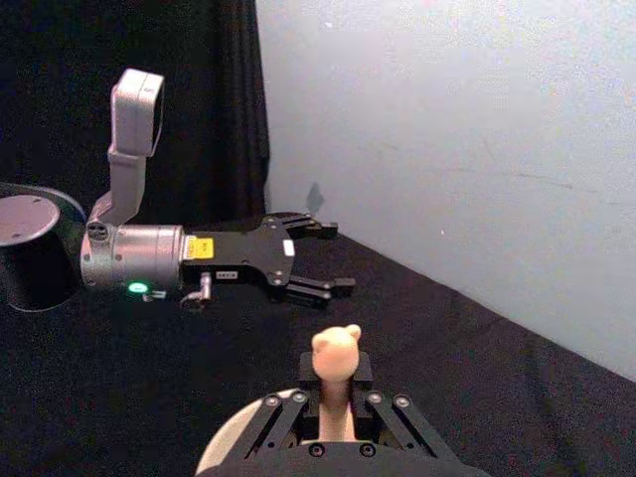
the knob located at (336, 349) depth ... 13.8 cm
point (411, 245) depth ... 62.5 cm
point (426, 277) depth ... 59.6 cm
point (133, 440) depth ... 30.9 cm
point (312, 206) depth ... 85.4 cm
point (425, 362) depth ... 41.2 cm
